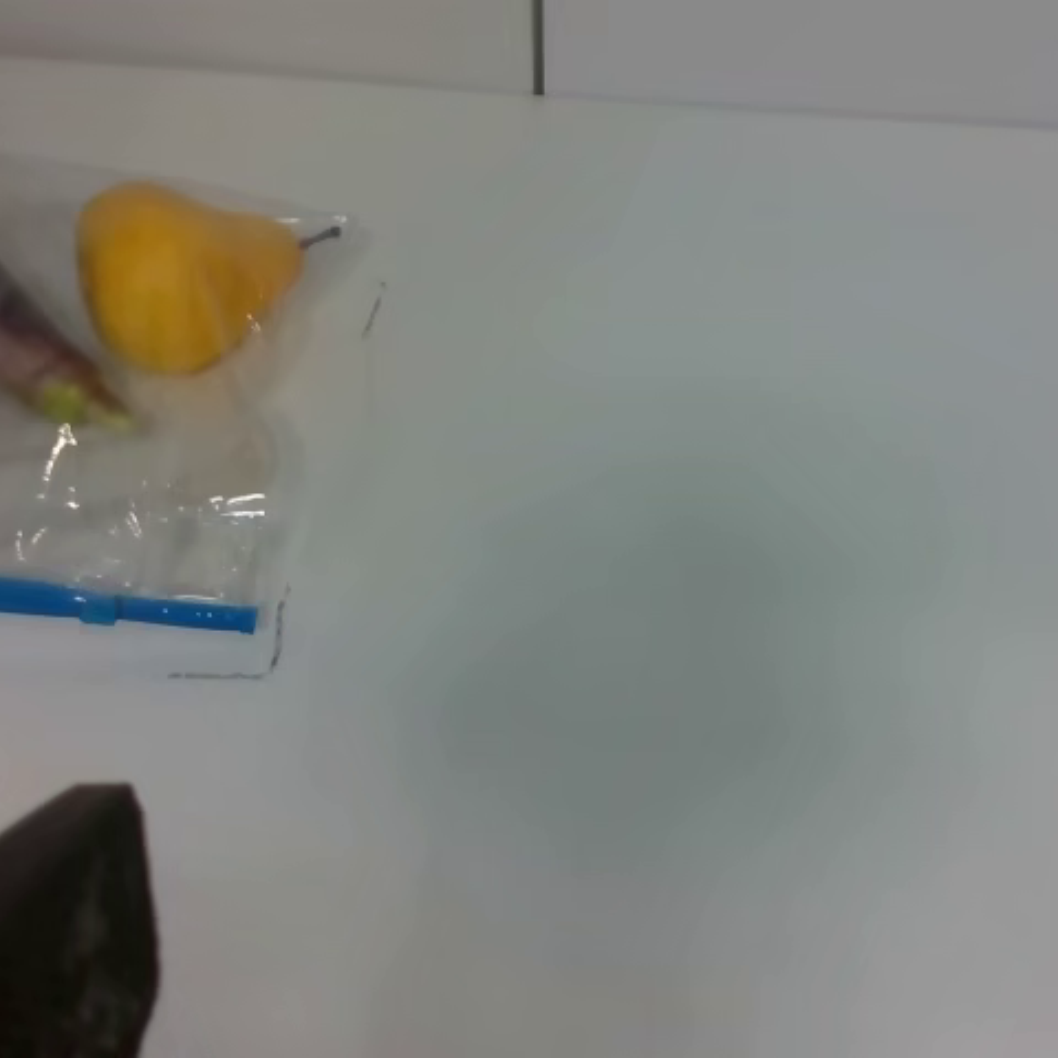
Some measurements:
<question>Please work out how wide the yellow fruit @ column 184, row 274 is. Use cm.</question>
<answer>Approx. 7.7 centimetres</answer>
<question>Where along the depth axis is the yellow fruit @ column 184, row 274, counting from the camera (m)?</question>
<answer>Approx. 0.500 metres</answer>
